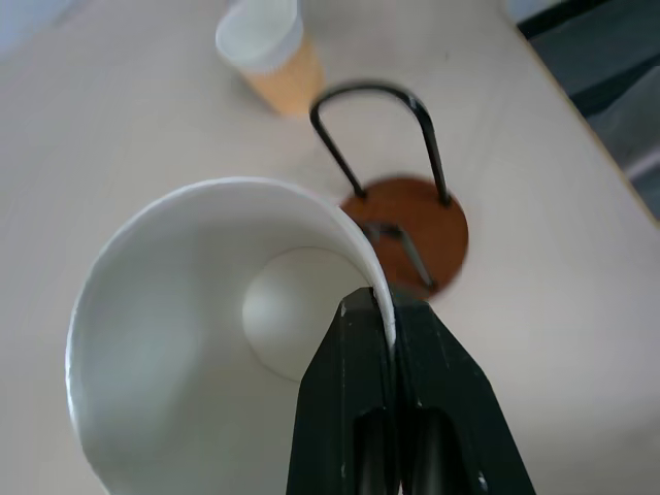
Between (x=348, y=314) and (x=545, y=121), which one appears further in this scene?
(x=545, y=121)

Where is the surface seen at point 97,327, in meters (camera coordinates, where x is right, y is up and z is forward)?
(-0.052, -0.017, 0.089)

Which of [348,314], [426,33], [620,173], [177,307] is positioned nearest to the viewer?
[348,314]

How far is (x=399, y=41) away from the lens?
0.35 metres

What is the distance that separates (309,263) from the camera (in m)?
0.14

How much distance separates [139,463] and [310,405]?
5.1cm

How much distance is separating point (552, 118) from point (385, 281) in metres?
0.28

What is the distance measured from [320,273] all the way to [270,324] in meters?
0.03

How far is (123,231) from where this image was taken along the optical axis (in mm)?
84

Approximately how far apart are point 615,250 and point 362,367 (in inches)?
10.30

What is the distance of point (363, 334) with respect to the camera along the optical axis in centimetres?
7.1

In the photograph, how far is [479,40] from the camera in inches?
12.97

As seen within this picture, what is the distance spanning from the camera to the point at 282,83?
0.33m

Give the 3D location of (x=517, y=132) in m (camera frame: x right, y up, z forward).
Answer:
(0.137, 0.086, 0.297)

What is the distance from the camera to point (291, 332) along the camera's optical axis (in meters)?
0.14

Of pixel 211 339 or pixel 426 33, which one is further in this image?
pixel 426 33

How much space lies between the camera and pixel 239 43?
31.5 centimetres

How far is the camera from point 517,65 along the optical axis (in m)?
0.31

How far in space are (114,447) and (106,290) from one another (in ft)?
0.11

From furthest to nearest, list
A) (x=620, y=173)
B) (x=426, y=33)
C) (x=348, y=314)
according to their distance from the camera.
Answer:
(x=426, y=33) → (x=620, y=173) → (x=348, y=314)

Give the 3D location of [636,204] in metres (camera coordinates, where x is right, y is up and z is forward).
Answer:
(0.198, 0.029, 0.259)

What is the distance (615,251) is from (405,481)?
0.26m

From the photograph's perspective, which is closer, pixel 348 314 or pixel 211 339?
pixel 348 314
